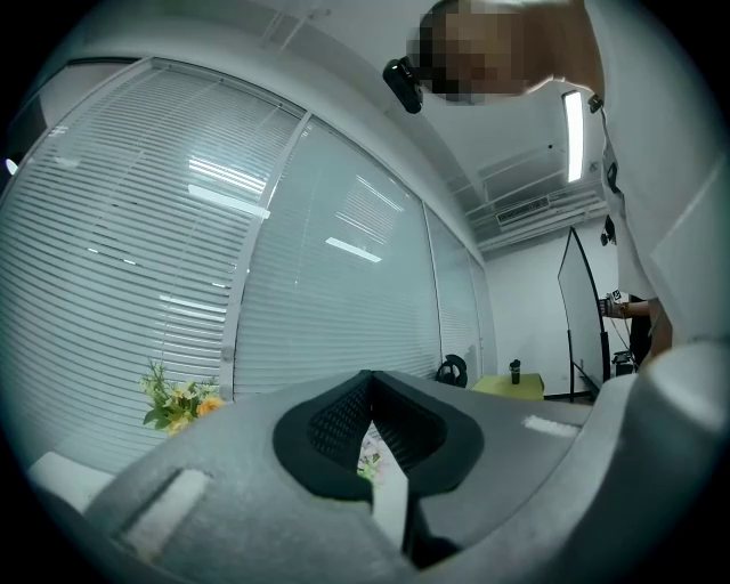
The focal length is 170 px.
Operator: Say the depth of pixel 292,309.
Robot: 19.4 inches
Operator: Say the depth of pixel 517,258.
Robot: 96.8 inches
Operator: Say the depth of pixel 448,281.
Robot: 52.4 inches
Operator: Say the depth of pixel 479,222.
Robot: 107.0 inches
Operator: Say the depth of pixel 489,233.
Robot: 105.3 inches
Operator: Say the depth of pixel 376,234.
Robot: 33.1 inches
